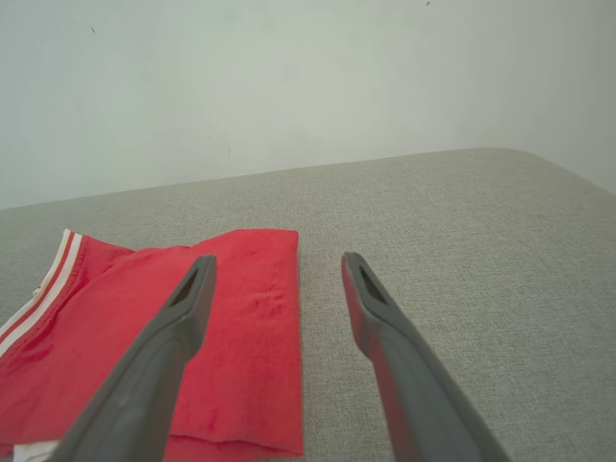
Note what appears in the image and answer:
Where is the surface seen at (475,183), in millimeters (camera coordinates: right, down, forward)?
(191, -54, 373)

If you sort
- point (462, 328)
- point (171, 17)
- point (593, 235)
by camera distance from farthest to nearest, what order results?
point (171, 17)
point (593, 235)
point (462, 328)

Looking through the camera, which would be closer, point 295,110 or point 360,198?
point 360,198

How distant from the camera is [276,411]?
159mm

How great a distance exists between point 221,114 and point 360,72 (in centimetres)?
26.7

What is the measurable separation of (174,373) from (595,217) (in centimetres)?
37.7

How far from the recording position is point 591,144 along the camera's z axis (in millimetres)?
649

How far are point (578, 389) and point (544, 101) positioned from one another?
2.034ft

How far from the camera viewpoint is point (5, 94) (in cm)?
57.5

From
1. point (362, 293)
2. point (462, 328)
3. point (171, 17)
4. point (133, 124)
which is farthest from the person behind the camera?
point (133, 124)

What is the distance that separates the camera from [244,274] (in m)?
0.221

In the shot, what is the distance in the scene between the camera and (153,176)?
66.0cm

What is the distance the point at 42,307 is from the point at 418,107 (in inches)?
24.93

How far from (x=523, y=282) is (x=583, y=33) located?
0.592 m

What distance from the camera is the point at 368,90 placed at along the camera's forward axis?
596 mm

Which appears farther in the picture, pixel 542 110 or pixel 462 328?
pixel 542 110

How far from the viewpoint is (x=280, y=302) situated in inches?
8.08

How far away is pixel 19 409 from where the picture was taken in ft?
0.538

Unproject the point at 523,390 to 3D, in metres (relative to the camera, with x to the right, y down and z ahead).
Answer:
(0.122, 0.090, 0.174)

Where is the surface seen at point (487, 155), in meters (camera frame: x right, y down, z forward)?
(0.256, -0.107, 0.467)

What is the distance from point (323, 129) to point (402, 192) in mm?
315

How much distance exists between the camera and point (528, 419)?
16.3cm

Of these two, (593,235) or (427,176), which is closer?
(593,235)
